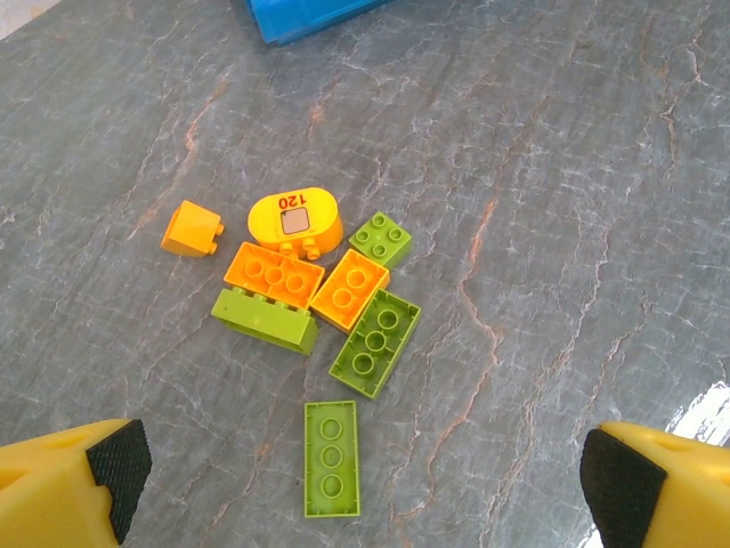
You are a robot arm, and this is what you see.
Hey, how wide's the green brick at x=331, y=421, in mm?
32 mm
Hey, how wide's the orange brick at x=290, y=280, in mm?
30 mm
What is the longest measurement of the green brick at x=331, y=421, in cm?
6.4 cm
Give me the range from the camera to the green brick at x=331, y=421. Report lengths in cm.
27.6 cm
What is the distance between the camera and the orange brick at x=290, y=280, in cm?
30.4 cm
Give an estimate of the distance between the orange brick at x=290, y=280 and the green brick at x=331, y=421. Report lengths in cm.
9.6 cm
